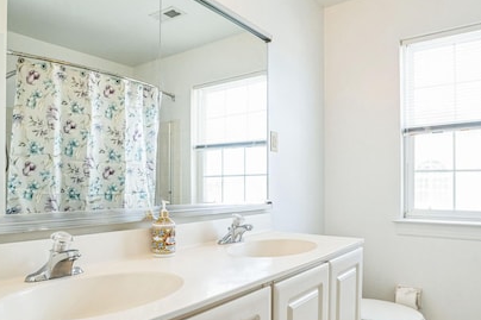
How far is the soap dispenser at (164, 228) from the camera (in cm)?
119.5
